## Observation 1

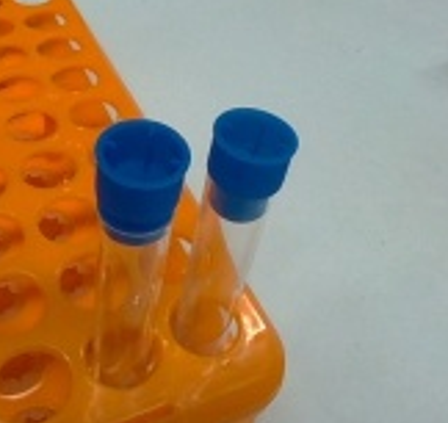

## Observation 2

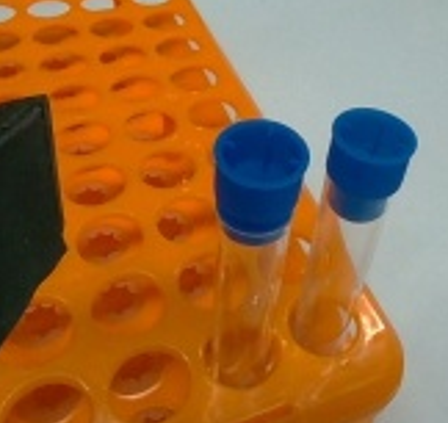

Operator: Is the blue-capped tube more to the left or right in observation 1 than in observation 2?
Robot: left
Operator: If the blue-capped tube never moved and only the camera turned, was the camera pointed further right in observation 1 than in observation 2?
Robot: yes
